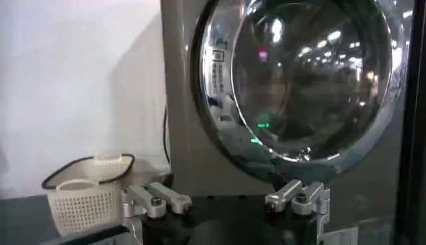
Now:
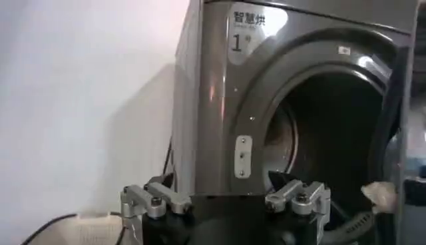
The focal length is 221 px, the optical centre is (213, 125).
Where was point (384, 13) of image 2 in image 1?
out of view
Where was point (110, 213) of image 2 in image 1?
[121, 155]
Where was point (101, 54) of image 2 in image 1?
[91, 10]
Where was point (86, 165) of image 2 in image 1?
[95, 117]
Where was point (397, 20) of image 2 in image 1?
out of view
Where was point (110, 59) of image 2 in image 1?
[100, 15]
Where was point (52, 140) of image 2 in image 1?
[62, 96]
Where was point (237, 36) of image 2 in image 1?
out of view
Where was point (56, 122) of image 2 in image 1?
[63, 80]
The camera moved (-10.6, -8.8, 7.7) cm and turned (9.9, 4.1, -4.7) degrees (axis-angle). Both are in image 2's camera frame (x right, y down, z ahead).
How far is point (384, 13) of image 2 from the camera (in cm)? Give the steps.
In image 1: out of view, so can't triangulate
Estimated depth ~ 51.4 cm
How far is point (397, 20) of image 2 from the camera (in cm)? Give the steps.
In image 1: out of view, so can't triangulate
Estimated depth ~ 52.5 cm
